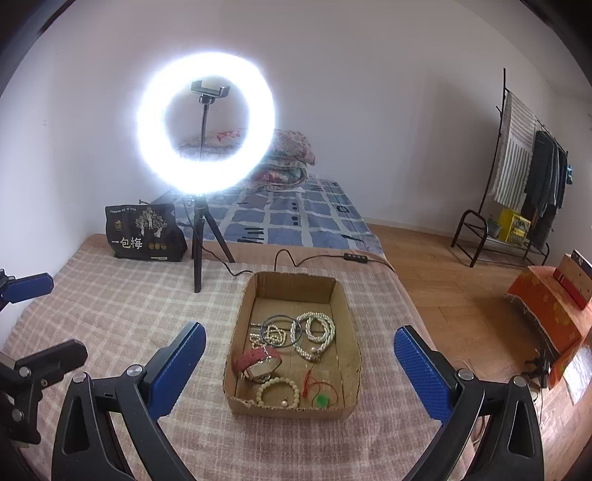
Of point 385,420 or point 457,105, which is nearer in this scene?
point 385,420

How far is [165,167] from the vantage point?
1.194 ft

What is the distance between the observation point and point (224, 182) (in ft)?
1.290

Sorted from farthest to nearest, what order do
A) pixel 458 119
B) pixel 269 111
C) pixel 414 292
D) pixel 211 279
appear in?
pixel 458 119 → pixel 414 292 → pixel 211 279 → pixel 269 111

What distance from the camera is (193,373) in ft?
0.948

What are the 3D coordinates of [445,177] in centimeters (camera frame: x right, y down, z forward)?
(125.5, -68.0, 155.9)

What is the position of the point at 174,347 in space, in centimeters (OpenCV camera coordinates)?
(-5.5, 4.0, 8.5)

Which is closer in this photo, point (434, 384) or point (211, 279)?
point (434, 384)

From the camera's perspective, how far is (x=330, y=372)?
31.8 centimetres

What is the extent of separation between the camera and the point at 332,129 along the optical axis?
4.619ft

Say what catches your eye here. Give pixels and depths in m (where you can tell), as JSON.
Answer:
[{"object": "ring light", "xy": [207, 124]}, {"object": "green pendant", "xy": [320, 399], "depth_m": 0.272}, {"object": "dark bangle", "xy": [278, 330]}, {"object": "red bracelet", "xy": [258, 361]}, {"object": "black printed bag", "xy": [144, 233], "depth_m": 0.482}, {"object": "cardboard tray", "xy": [352, 355], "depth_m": 0.310}]

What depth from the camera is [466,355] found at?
28.07 inches

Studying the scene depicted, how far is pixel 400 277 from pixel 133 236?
4.054 ft

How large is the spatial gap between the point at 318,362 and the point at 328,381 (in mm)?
40

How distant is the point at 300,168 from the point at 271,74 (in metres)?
0.805

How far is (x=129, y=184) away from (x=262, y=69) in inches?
45.52

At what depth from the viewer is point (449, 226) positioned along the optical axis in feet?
5.903

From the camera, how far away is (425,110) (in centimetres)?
127.5
